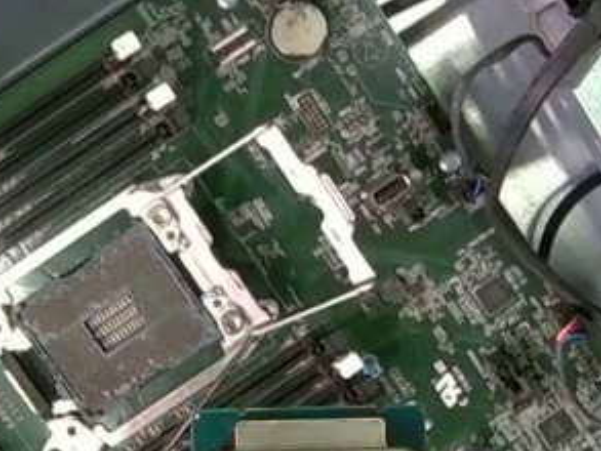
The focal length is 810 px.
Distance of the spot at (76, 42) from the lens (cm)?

28.1 cm.

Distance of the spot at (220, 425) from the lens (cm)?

15.2 cm.

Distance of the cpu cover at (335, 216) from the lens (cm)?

30.1 cm.

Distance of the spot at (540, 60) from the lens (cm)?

31.6 cm.

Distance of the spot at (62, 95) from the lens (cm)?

28.4 cm.

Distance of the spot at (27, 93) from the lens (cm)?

28.3 cm.

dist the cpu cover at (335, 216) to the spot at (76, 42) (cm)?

11.2 cm.

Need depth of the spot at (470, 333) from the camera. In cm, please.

31.1 cm.

